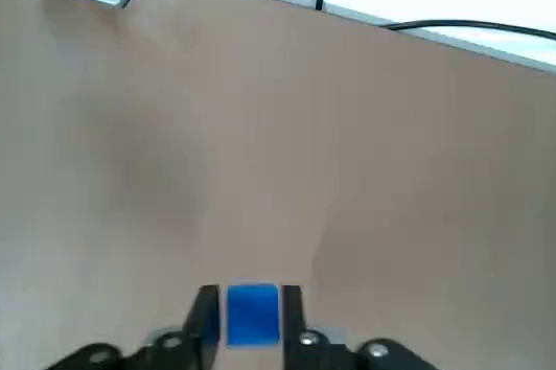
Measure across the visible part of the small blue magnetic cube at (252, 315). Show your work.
Physical size ~ 2.2 cm
Edge pixels: (252, 283), (252, 347)
Size in the image = 347 - 283 = 64 px
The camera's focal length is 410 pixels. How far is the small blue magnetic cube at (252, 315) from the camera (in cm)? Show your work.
Depth = focal length * physical size / size in the image = 410 * 2.2 / 64 = 14.1 cm
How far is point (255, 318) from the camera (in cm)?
14.6
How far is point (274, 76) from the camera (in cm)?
25.9
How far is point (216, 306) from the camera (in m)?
0.141
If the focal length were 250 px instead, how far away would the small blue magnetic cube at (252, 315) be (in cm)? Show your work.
Depth = focal length * physical size / size in the image = 250 * 2.2 / 64 = 8.6 cm
